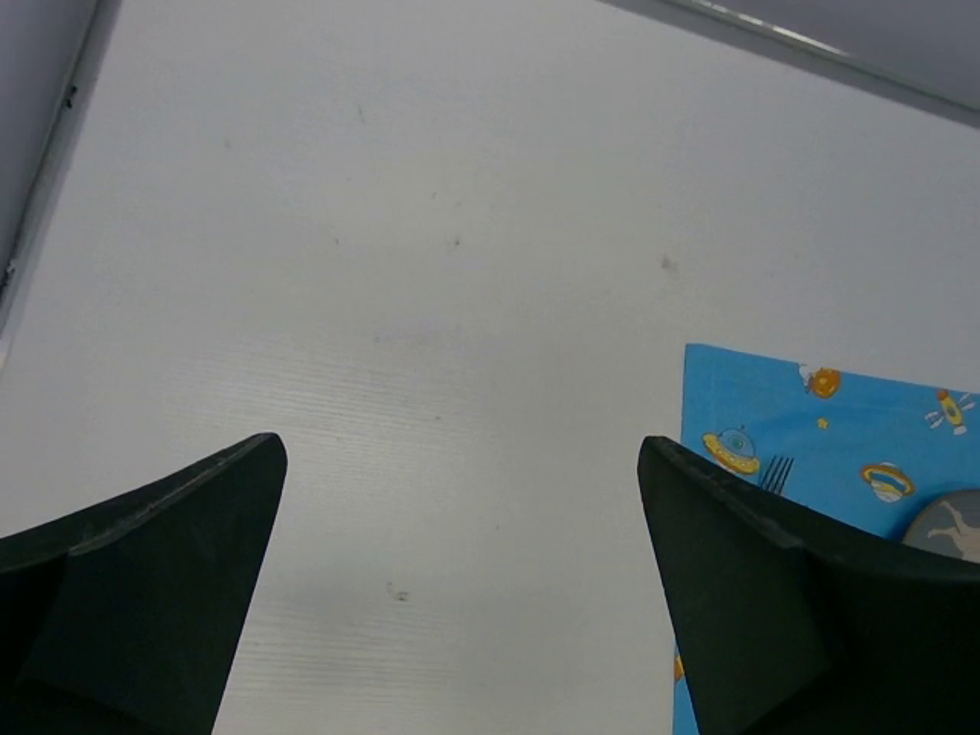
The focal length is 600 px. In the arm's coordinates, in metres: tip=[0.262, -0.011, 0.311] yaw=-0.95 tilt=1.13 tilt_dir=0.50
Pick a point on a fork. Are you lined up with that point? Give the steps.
Fork: pixel (774, 478)
Going straight down, the gripper lands at: (369, 492)
Gap right in the image: about 0.343 m
Gap up in the image: about 0.017 m
Image right, in the arm's axes = (cos(yaw), sin(yaw)) = (cos(-0.95), sin(-0.95)) = (0.582, -0.813)
Image up, in the arm's axes = (-sin(yaw), cos(yaw)) = (0.813, 0.582)
Move = gap right * image right + gap up * image up = 0.343 * (0.582, -0.813) + 0.017 * (0.813, 0.582) = (0.213, -0.269) m
Goal = tip + move = (0.262, -0.011) + (0.213, -0.269) = (0.475, -0.280) m
Length of the move = sqrt(0.213^2 + (-0.269)^2) = 0.343 m
Lined up (within 0.02 m)? 0.343 >= 0.02, so no
